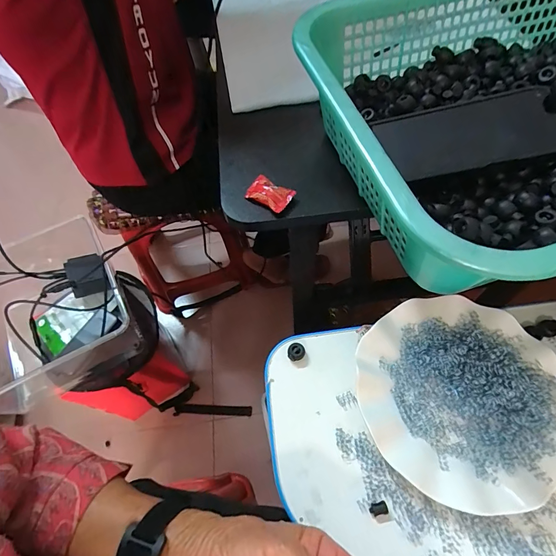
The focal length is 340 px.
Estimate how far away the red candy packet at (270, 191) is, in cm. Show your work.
Endpoints: (251, 184), (289, 204)
True span ≈ 4.1 cm
Span in pixels = √((289 - 251)² + (204 - 184)²) = 43 px
Distance from the camera = focal length · true span / span in pixels = 340 · 4.1 / 43 = 32.4 cm
